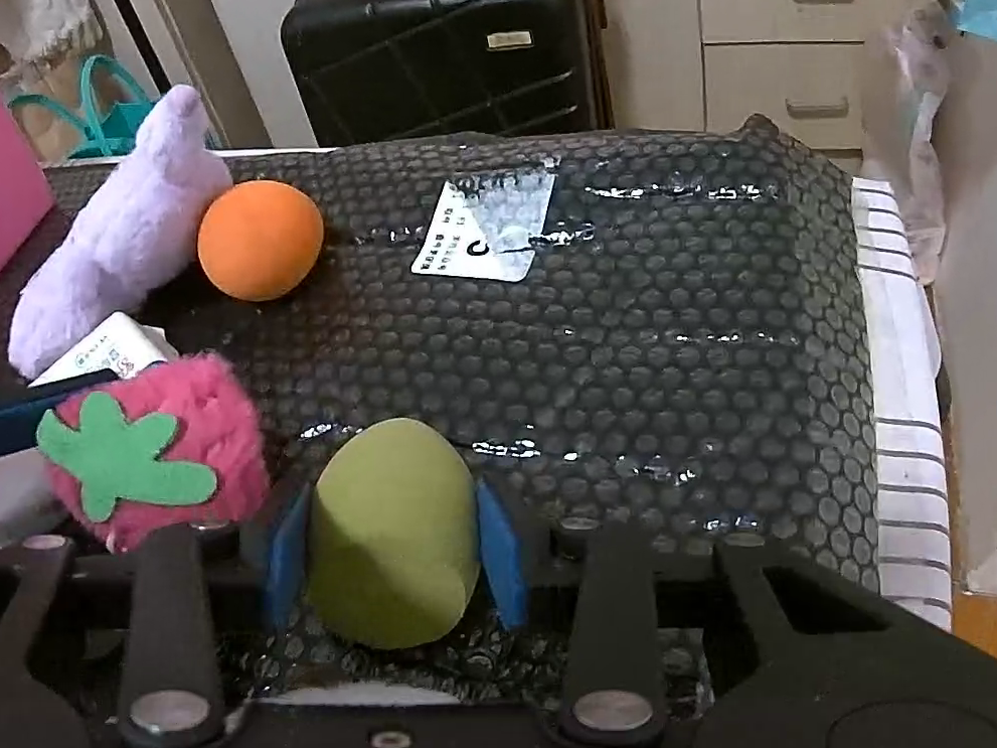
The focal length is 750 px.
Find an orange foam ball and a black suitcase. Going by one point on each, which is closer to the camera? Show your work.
Orange foam ball: pixel (261, 243), depth ≈ 23.7 cm
Black suitcase: pixel (442, 51), depth ≈ 78.5 cm
Compare the depths: 23.7 < 78.5
Answer: orange foam ball
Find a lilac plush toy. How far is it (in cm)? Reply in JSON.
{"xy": [130, 243], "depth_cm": 22.9}
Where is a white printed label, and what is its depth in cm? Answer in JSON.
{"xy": [487, 233], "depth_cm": 24.5}
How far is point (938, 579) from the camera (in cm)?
14.1
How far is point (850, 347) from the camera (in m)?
0.184
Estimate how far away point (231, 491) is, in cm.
18.0
